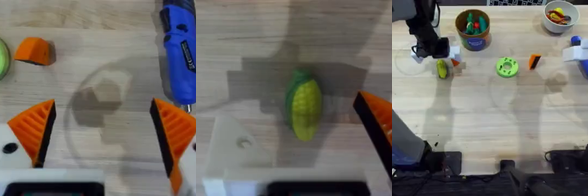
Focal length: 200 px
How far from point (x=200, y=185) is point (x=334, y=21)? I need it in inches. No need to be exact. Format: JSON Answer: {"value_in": 11}
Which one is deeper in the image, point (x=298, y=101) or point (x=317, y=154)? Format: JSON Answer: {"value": "point (x=317, y=154)"}
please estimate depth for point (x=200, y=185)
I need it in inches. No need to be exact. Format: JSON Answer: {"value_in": 10}
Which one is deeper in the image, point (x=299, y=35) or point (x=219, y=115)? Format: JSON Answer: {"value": "point (x=219, y=115)"}
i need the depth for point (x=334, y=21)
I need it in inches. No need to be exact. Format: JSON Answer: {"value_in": 7}
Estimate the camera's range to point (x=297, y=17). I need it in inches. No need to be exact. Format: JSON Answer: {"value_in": 7}
